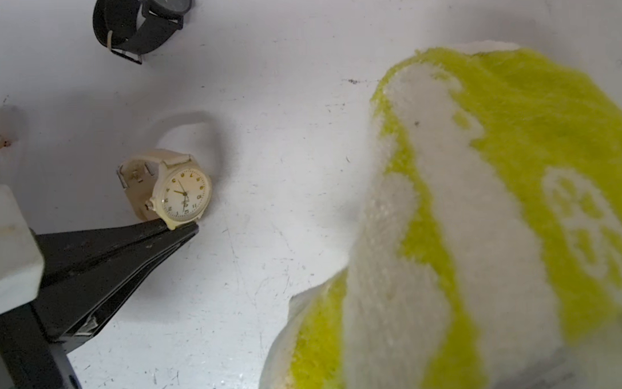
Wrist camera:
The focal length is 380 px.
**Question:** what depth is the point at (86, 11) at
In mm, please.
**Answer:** 313

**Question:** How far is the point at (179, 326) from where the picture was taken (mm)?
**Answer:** 281

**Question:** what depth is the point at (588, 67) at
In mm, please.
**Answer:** 186

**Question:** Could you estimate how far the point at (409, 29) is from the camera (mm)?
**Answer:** 223

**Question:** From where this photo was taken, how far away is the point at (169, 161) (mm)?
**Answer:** 242

